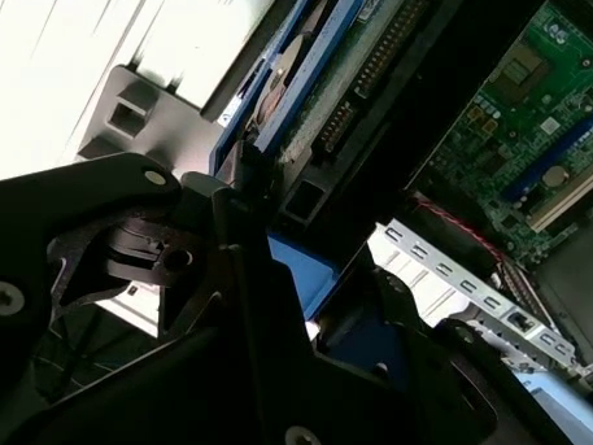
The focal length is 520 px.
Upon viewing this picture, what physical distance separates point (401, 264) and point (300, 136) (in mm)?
432

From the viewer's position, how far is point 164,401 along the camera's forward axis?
0.070m

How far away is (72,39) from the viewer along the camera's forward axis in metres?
0.444

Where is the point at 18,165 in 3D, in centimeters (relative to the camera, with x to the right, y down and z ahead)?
(-28.7, -5.9, 50.5)

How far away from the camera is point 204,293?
0.329 ft

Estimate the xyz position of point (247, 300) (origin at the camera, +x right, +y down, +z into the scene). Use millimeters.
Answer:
(-9, 13, 88)

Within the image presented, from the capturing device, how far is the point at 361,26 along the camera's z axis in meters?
0.140

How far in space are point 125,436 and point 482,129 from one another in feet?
1.484

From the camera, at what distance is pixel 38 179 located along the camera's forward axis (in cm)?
9.0

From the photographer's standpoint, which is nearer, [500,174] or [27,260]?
[27,260]

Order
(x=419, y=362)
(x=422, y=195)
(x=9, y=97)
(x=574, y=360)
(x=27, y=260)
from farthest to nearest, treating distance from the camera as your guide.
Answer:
(x=9, y=97)
(x=574, y=360)
(x=422, y=195)
(x=419, y=362)
(x=27, y=260)

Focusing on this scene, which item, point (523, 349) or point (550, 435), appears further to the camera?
point (523, 349)

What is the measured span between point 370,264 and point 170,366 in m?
0.073

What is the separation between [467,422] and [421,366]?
0.039 feet

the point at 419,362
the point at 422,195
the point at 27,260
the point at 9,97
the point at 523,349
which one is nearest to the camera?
the point at 27,260

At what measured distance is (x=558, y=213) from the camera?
48.4cm

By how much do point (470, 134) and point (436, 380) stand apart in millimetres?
405

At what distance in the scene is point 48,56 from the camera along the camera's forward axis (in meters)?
0.452

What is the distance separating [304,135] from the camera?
141 millimetres

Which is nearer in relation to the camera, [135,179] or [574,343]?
[135,179]

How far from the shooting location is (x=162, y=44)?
44.6 centimetres

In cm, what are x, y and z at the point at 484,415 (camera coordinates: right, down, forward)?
(4.0, 4.1, 11.3)

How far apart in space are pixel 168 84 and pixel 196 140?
0.187ft
